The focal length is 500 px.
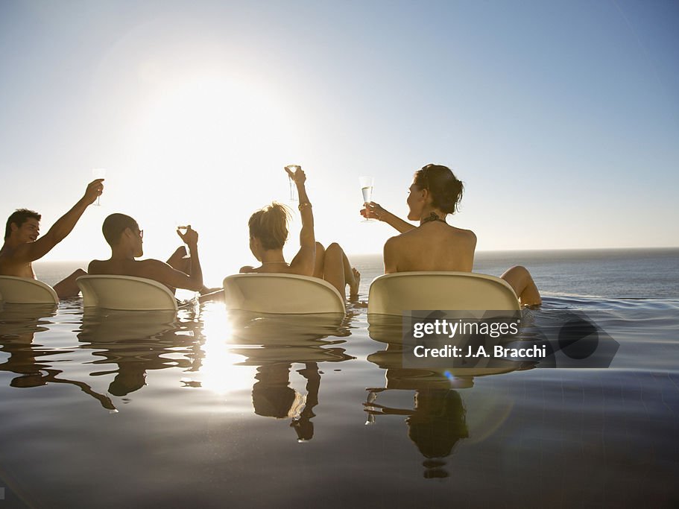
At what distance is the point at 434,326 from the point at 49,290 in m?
6.18

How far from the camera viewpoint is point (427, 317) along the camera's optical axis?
14.5ft

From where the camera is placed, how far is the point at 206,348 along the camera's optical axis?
158 inches

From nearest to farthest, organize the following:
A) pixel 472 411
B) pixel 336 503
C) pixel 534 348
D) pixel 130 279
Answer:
1. pixel 336 503
2. pixel 472 411
3. pixel 534 348
4. pixel 130 279

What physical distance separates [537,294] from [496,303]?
11.1ft

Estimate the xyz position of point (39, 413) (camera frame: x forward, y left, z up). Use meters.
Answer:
(2.24, 1.38, -0.73)

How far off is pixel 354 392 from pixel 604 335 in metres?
3.33

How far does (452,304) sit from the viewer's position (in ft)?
13.9

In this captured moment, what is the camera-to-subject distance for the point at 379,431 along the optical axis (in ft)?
6.46

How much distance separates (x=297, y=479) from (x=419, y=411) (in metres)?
0.80

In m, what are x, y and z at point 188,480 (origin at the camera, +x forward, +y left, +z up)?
(1.54, 0.47, -0.70)

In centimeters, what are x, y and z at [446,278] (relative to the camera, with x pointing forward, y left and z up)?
(408, -87, -20)

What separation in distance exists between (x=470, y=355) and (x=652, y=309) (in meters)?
5.15

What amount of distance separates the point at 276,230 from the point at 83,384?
3261mm

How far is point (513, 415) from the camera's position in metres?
2.17

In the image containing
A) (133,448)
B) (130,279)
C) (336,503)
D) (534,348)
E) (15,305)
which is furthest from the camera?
(15,305)

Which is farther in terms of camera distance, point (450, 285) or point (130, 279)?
point (130, 279)

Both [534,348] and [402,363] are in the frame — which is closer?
[402,363]

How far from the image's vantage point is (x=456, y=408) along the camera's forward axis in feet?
7.29

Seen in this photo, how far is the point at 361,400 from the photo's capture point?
8.00 feet

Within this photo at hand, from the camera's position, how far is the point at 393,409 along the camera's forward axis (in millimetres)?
2256

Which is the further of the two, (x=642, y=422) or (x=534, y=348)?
(x=534, y=348)

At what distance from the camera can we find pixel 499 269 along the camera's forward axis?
4837cm
